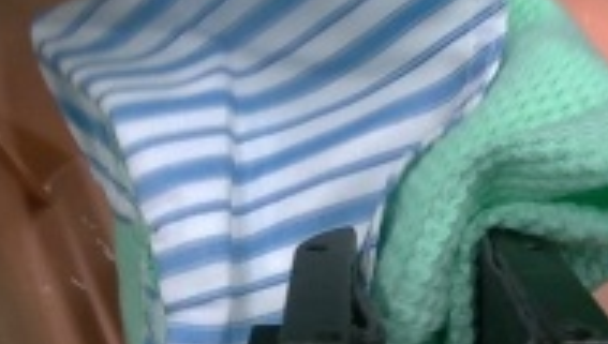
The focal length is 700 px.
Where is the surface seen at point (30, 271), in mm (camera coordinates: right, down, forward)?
(-82, 30, 215)

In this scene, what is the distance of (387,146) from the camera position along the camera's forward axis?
0.331ft

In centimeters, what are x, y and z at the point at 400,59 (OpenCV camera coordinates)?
(1.5, -1.7, 10.7)

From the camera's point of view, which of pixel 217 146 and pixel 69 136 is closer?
pixel 217 146

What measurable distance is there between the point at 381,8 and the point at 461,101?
2.0cm

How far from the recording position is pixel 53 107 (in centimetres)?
22.0

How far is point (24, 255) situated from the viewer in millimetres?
217

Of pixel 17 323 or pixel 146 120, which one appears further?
pixel 17 323

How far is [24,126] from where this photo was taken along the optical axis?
0.717ft

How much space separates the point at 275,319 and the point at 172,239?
0.021 m

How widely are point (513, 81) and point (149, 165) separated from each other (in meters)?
0.059

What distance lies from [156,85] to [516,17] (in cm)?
6.2

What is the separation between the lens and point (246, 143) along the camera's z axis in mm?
121

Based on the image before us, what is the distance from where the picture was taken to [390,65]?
4.25 inches

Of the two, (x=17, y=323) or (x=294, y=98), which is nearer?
(x=294, y=98)

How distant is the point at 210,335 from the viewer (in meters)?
0.105

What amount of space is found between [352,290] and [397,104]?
33 mm

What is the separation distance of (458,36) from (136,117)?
0.055 m

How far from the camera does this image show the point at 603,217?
0.090 meters

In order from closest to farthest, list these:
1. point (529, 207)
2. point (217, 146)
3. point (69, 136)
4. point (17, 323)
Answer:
1. point (529, 207)
2. point (217, 146)
3. point (17, 323)
4. point (69, 136)

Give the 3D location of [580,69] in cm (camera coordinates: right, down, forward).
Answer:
(3.9, -1.4, 9.7)

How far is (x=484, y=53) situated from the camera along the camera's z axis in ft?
0.322

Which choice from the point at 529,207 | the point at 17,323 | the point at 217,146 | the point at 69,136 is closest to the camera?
the point at 529,207
